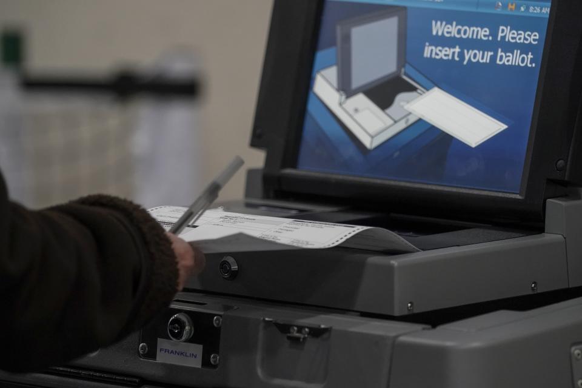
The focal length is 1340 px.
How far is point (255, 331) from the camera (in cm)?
151.9
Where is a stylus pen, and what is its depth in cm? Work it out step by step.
Pixel: (207, 196)
Endpoints: (173, 233), (241, 157)
Size in the image = √((241 − 173)² + (233 − 157)²) = 102 px
True size ≈ 11.5 cm
Depth = focal length × true size ÷ size in the image = 1340 × 11.5 ÷ 102 = 151.1 cm
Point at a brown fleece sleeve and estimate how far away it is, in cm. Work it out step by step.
Pixel: (154, 260)
Endpoints: (125, 199), (162, 305)
Size in the image = √((162 − 125)² + (305 − 199)²) = 112 px
True size ≈ 11.8 cm
Depth = focal length × true size ÷ size in the image = 1340 × 11.8 ÷ 112 = 141.2 cm
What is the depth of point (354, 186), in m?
1.830
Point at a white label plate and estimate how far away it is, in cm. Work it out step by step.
Pixel: (179, 353)
Endpoints: (156, 349), (201, 357)
Size in the image = √((201 − 156)² + (357 − 349)²) = 46 px
True size ≈ 5.4 cm
Depth = focal length × true size ÷ size in the image = 1340 × 5.4 ÷ 46 = 157.3 cm
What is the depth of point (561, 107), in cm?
169.6
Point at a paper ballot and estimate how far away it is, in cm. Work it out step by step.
Pixel: (276, 233)
Endpoints: (151, 213), (418, 250)
Size in the image = √((418 − 151)² + (250 − 213)²) = 270 px
True size ≈ 30.8 cm
Depth = focal length × true size ÷ size in the image = 1340 × 30.8 ÷ 270 = 152.9 cm
